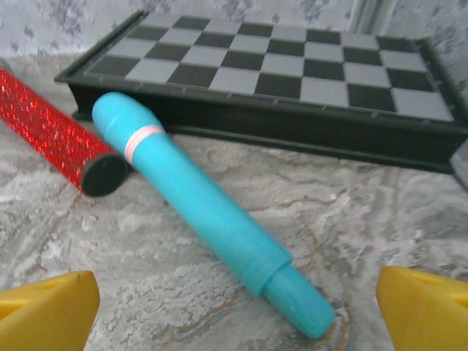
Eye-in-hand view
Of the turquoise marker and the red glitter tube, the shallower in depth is the turquoise marker.
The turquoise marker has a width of 0.03 m.
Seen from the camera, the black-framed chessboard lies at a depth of 0.28 m.
